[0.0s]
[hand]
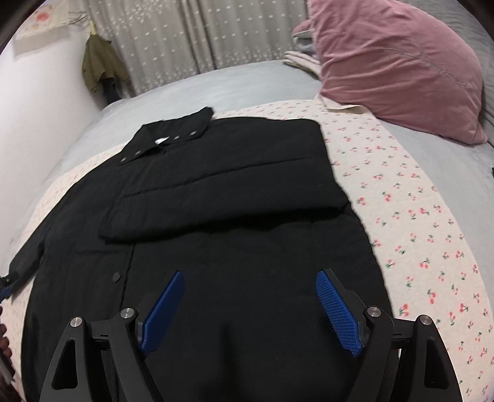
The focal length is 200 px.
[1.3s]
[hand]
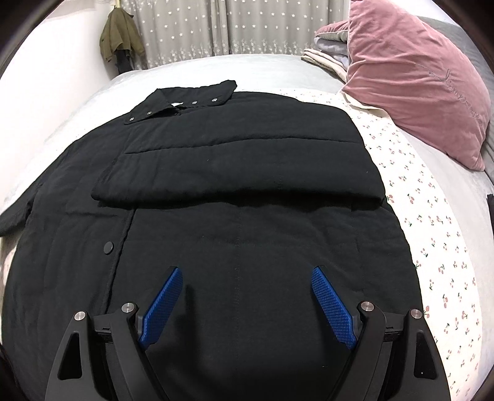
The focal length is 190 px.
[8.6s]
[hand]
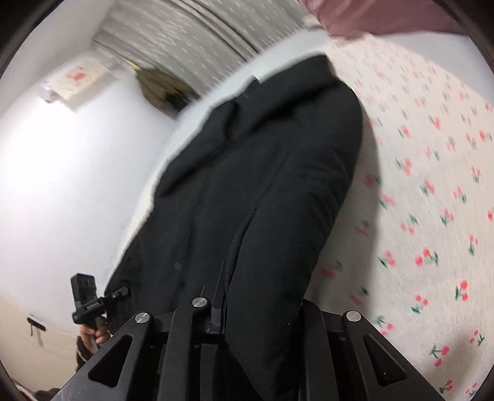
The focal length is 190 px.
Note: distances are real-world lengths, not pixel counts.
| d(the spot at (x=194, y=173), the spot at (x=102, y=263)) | 162.6 centimeters |
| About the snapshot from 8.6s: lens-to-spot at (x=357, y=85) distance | 20.7 centimeters |
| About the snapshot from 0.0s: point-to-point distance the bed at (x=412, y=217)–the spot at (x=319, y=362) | 23.2 centimeters |
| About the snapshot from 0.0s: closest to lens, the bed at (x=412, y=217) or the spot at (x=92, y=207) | the bed at (x=412, y=217) |
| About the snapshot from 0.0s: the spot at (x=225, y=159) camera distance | 29.6 centimeters |
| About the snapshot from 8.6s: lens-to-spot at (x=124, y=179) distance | 167.3 centimeters |
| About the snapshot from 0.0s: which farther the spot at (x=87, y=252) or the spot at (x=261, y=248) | the spot at (x=87, y=252) |
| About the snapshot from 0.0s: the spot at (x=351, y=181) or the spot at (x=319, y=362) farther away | the spot at (x=351, y=181) |
